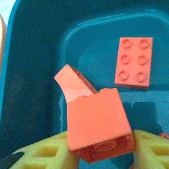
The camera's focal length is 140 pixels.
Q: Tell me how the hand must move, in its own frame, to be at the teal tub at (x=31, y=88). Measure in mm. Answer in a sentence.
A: Relative to the jaws and in their own frame, the teal tub at (x=31, y=88) is 71 mm to the left, 12 mm up and 49 mm forward.
